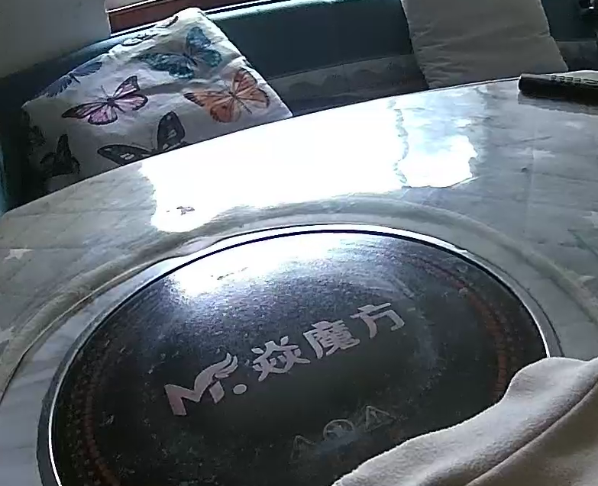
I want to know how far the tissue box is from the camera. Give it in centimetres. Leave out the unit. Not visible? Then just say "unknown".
unknown
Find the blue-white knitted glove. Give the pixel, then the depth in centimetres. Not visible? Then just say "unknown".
unknown
is there a butterfly pillow here
Write 1 for yes and 0 for no.
1
Which is nearer in depth, the spot at (229, 330) or the spot at (506, 9)?
spot at (229, 330)
Between the spot at (592, 310) and the remote at (590, 92), what's the distance (centimetres)? Leave out the unit. Not visible? Then just say "unknown".
42.0
